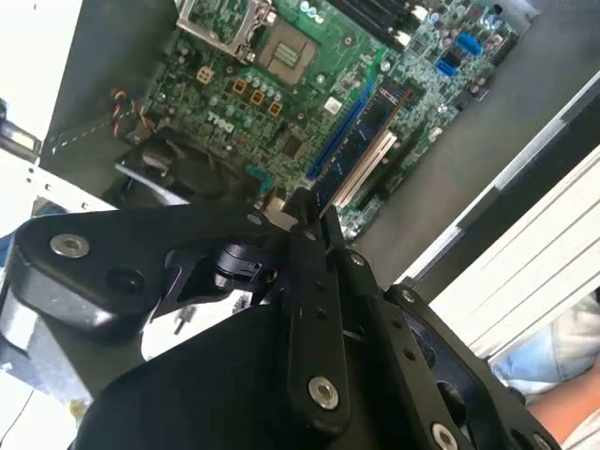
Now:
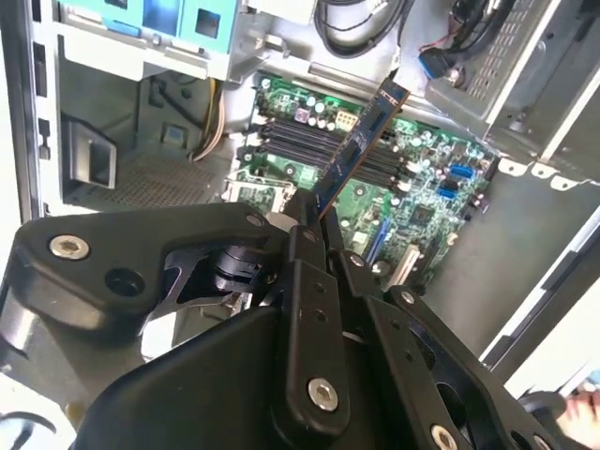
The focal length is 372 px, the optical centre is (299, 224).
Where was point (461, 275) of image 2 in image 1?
[438, 170]
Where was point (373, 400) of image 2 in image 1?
on the gripper
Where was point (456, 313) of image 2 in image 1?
[423, 209]
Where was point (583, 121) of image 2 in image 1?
out of view
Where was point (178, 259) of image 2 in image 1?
on the gripper
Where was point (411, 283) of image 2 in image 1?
[375, 183]
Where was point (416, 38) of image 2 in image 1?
out of view
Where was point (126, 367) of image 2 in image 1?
on the gripper
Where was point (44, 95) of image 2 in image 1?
out of view
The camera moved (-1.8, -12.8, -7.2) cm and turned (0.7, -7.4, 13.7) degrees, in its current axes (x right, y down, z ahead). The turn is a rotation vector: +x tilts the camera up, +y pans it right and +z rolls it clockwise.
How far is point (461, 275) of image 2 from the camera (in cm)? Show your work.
In image 1: (438, 170)
Lens distortion: small
Corrected for the turn = (438, 170) rotated by (-0.7, 7.4, -13.7) degrees = (477, 133)
Disparity in y = 133 − 275 = -142 px
Pixels from centre = 133 − 224 = -91 px
Depth = (focal length × move down − pixels from centre × move ahead) ÷ disparity = (372 × (-12.8) − (-91) × (-7.2)) ÷ (-142) = (-4761.6 − 655.2) ÷ (-142) = -5416.8 ÷ (-142) = 38.1 cm
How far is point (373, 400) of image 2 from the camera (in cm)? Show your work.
In image 1: it moves with the camera, so can't triangulate
Depth ≈ 7.4 cm
